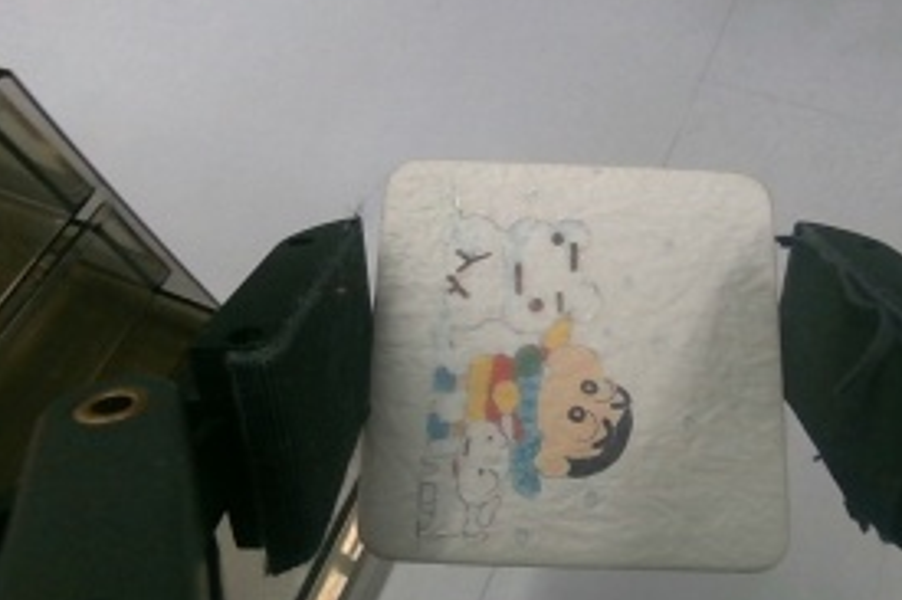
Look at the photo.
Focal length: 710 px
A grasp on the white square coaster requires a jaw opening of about 5.4 centimetres.
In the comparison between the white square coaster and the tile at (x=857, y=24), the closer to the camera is the white square coaster.
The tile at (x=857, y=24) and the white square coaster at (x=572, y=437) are 24.8 centimetres apart.
